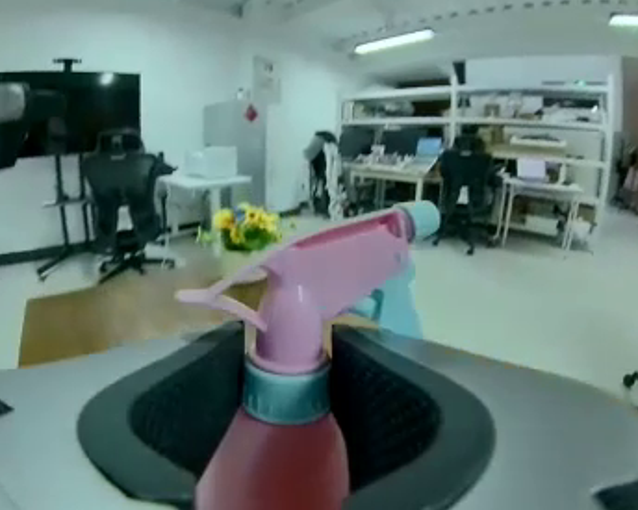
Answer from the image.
From the lens, the spot at pixel <438, 153> is about 3.09 m away.
The camera's distance to the spot at pixel <177, 199> comes out to 2.66 m.
The distance from the camera to the spot at pixel <416, 106> exceeds that to the spot at pixel <108, 182> by 3.43 m.
Relative to the camera, the spot at pixel <141, 147> sits at a depth of 1.53 m.
In terms of distance to the camera, between the spot at pixel <293, 149> and the spot at pixel <128, 167> the larger belongs to the spot at pixel <293, 149>.
